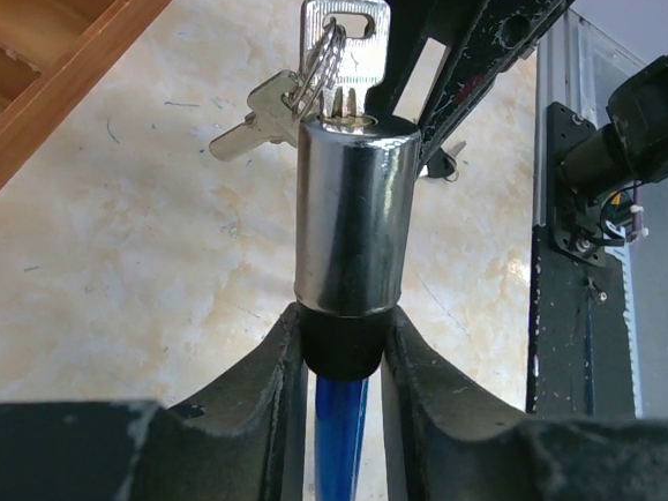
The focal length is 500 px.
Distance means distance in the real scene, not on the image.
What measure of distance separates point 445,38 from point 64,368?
0.814 feet

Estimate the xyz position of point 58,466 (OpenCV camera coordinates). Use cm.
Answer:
(-1.8, 1.4, 3.2)

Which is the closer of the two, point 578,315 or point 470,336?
point 470,336

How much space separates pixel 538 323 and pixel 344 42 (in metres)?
0.400

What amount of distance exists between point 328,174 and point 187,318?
9.37 inches

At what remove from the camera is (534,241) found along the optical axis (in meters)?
0.476

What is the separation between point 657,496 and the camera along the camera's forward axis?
30 millimetres

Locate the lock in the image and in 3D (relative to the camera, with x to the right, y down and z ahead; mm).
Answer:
(358,212), at (5, -7, 95)

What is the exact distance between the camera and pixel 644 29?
2.254 feet

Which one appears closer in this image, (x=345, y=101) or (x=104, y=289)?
(x=345, y=101)

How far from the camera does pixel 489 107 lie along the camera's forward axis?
523 mm

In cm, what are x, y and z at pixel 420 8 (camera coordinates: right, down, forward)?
(2.6, -7.2, 14.8)

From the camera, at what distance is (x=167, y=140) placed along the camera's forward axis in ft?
1.132

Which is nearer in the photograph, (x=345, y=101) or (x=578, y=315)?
(x=345, y=101)

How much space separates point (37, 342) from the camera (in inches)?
10.50

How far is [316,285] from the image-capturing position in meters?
0.105

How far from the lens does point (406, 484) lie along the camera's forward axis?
0.089m
